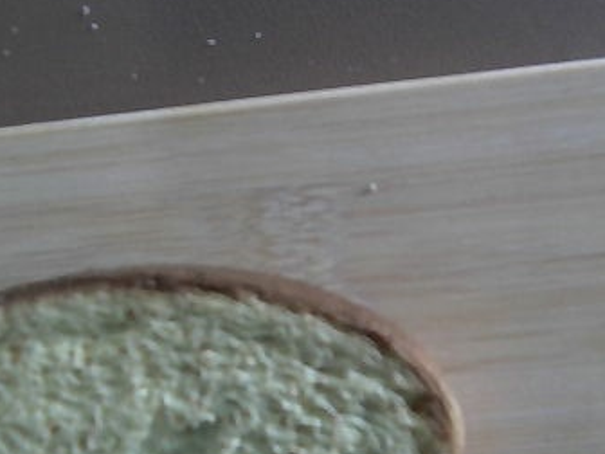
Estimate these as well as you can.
[request] Straight-line distance, the surface at 42,15 to the surface at 589,299?
(a) 5.0 in
(b) 2.3 in
[reply] a
[request] What's the camera's distance to the surface at 42,15?
(a) 23.4 in
(b) 42.5 in
(c) 7.0 in
(d) 12.8 in
[reply] c
[request] Length of the straight line joining the surface at 506,125 and the surface at 533,202 in inches?
[reply] 0.6 in
[request] So how far away from us is the surface at 533,202 in this picture?
(a) 24.3 in
(b) 48.2 in
(c) 6.2 in
(d) 12.3 in
[reply] c
[request] Could you estimate how far the surface at 589,299 is from the camera?
(a) 6.2 in
(b) 3.5 in
(c) 2.0 in
[reply] a
